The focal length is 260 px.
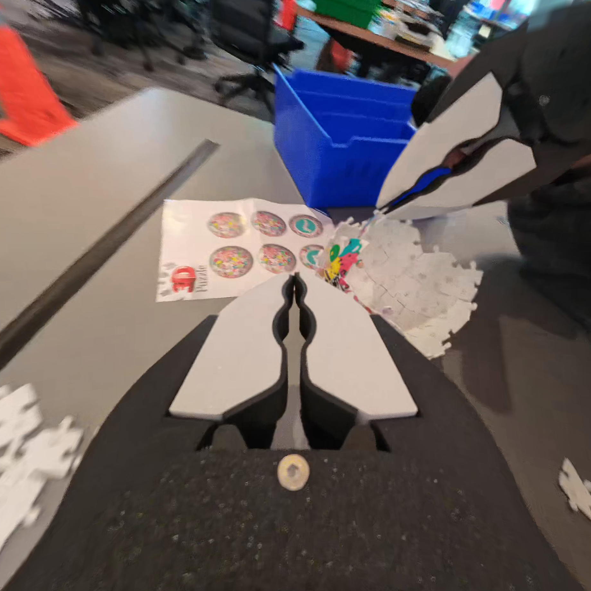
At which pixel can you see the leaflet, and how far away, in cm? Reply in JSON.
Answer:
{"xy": [223, 248], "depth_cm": 28.8}

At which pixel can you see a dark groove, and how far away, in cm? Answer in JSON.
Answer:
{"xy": [109, 242], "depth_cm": 26.1}

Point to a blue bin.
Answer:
(335, 145)

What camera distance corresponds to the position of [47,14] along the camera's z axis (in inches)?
90.03

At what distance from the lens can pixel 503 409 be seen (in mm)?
245

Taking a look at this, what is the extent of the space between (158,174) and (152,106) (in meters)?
0.20

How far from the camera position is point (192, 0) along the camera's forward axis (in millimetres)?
2654

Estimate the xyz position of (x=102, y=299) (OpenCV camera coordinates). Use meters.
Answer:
(-0.168, 0.003, 0.226)

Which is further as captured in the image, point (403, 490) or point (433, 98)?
point (433, 98)

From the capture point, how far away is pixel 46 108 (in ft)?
4.07

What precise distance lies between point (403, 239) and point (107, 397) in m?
0.26

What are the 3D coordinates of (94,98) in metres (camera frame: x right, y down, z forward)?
(-1.299, -1.280, 1.668)

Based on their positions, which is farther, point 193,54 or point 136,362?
point 193,54

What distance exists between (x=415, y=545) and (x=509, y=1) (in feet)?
19.12

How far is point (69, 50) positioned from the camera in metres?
1.98

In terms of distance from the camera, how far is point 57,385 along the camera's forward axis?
18.3cm

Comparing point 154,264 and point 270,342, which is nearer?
point 270,342

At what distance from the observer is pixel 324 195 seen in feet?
1.14

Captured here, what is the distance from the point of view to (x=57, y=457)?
160 mm
